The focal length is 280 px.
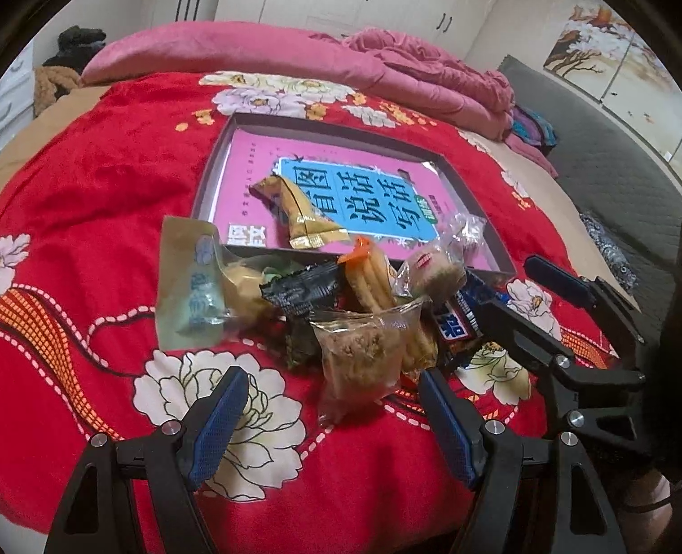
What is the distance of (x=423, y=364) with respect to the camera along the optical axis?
0.166 m

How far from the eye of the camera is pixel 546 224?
428 millimetres

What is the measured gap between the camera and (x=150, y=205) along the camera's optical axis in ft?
0.657

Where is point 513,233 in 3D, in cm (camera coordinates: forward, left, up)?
(35.3, -25.7, 7.0)

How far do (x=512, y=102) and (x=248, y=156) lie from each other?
1440 millimetres

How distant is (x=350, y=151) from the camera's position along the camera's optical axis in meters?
0.342

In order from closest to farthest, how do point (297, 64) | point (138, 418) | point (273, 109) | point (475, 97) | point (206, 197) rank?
point (138, 418) < point (206, 197) < point (273, 109) < point (297, 64) < point (475, 97)

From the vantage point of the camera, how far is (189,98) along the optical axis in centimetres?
32.4

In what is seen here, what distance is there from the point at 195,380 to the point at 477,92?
1.126 m

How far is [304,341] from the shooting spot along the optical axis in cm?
15.7

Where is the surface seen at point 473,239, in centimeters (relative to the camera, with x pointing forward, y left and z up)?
(25.1, -13.0, 3.9)

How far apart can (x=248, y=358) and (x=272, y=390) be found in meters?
0.024

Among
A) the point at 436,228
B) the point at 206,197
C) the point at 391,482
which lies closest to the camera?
the point at 391,482

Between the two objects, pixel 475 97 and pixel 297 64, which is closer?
pixel 297 64

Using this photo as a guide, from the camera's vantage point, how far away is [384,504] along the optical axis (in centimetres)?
11.7

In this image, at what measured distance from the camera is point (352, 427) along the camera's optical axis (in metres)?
0.147

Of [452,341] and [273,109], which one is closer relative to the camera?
[452,341]

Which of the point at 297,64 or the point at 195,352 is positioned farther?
the point at 297,64

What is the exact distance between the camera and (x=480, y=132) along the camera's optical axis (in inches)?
33.47

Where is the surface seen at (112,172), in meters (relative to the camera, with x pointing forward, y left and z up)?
(0.191, 0.225, 0.110)

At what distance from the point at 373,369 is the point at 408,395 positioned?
5.8 cm

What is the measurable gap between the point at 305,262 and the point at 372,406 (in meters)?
0.102

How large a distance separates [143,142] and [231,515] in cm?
36.1
